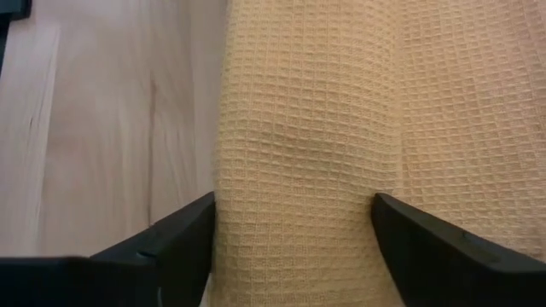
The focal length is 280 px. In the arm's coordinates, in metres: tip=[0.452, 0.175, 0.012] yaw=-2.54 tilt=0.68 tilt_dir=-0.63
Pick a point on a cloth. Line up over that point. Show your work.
Cloth: pixel (384, 90)
Where the gripper would land: (300, 202)
Gap right in the image ≈ 0.035 m
Gap up in the image ≈ 0.044 m
Image right, in the arm's axes = (cos(yaw), sin(yaw)) = (cos(-2.54), sin(-2.54)) = (-0.824, -0.566)
Image up, in the arm's axes = (-sin(yaw), cos(yaw)) = (0.566, -0.824)
Move = gap right × image right + gap up × image up = 0.035 × (-0.824, -0.566) + 0.044 × (0.566, -0.824) = (-0.004, -0.056) m
Goal = tip + move = (0.452, 0.175) + (-0.004, -0.056) = (0.448, 0.119) m
Distance to move = √((-0.004)² + (-0.056)²) = 0.056 m
Lined up before the move (within 0.02 m)? 0.056 ≥ 0.02, so no
